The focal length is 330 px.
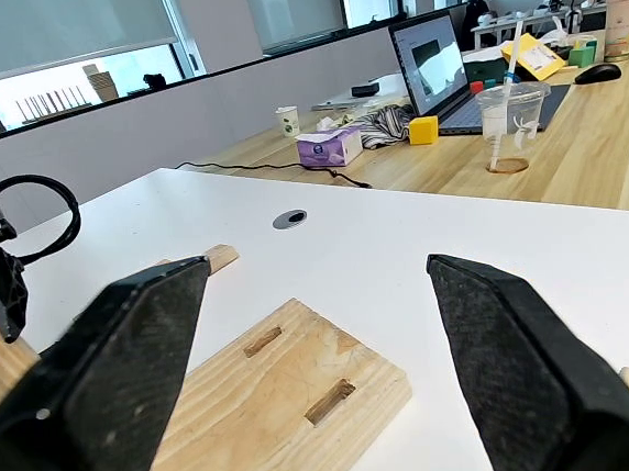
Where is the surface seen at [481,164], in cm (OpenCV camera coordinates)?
(28.3, -12.1, 58.0)

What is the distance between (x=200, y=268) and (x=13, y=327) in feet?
0.606

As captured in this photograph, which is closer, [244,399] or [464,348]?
[464,348]

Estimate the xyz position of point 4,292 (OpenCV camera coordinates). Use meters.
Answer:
(-0.186, 0.035, 0.198)

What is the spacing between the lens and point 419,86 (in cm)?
80.2

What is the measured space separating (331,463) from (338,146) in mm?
639

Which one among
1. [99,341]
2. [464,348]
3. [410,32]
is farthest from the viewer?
[410,32]

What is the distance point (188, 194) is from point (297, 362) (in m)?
0.657

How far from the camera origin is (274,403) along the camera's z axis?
0.220 m

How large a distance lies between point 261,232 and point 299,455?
37.7cm

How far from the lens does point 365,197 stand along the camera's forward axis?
546mm

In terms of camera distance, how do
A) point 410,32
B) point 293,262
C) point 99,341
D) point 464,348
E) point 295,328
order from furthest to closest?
point 410,32 → point 293,262 → point 295,328 → point 464,348 → point 99,341

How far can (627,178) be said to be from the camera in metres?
0.442

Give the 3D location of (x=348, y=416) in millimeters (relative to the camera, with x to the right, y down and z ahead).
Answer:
(22, 118, 211)

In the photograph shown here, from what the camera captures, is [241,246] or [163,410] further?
[241,246]

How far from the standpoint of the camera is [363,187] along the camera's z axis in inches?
24.60

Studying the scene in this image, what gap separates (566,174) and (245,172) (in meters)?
0.693

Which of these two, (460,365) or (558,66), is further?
(558,66)

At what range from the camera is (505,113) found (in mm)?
503

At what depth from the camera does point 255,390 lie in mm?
229

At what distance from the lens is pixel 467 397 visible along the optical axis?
0.254ft

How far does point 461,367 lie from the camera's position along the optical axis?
8.1 cm

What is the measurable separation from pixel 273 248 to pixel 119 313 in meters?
0.422
